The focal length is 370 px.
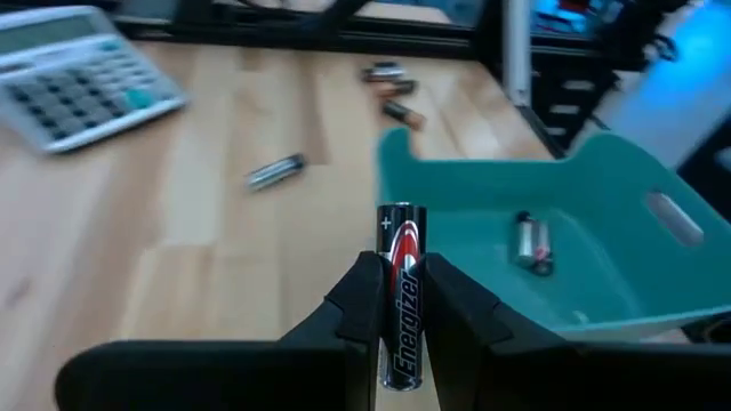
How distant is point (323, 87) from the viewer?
0.415 metres

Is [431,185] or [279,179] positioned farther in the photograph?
[279,179]

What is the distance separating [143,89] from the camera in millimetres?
332

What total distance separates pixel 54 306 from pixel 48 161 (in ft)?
0.438

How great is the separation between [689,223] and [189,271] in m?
0.325

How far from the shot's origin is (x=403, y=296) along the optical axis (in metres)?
0.092

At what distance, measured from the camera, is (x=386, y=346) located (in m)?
0.090

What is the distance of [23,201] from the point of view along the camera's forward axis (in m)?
0.253

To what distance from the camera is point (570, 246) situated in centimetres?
29.4

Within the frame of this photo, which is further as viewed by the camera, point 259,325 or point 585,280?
point 585,280

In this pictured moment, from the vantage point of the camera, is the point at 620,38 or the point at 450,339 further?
the point at 620,38

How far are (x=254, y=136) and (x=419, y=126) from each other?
6.53 inches

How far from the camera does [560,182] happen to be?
29.9 cm

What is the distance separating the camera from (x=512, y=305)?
0.828 ft

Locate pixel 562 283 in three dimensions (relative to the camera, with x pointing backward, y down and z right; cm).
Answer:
(-27.1, 5.5, 14.2)

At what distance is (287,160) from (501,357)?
0.899 feet

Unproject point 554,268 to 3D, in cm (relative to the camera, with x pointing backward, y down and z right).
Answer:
(-27.9, 4.5, 14.0)
